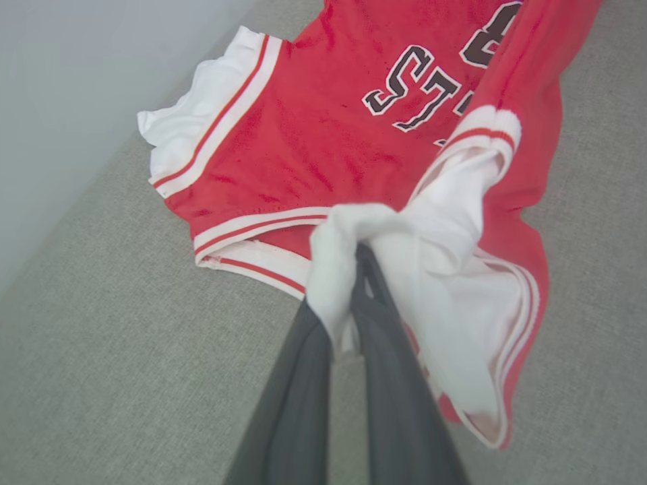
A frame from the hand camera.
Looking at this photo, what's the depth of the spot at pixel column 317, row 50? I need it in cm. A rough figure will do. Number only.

26

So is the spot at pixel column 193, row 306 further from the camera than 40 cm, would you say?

No

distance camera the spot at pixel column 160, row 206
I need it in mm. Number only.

266

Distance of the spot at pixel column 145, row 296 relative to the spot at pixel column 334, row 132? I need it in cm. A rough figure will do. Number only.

17

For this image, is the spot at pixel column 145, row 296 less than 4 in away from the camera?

No

